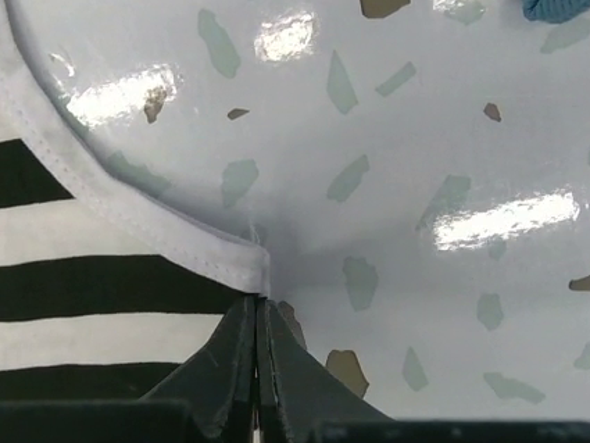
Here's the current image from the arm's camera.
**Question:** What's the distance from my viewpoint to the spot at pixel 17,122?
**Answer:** 151 millimetres from the camera.

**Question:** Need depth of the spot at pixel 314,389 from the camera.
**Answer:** Roughly 84 millimetres from the viewpoint.

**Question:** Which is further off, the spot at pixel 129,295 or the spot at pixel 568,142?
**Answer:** The spot at pixel 129,295 is deeper.

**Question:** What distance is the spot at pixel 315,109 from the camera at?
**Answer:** The depth is 145 millimetres.

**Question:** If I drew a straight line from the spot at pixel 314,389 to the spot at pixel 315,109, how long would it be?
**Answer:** Roughly 82 millimetres in a straight line.

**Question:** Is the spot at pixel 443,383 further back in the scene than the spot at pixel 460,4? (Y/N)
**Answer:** Y.

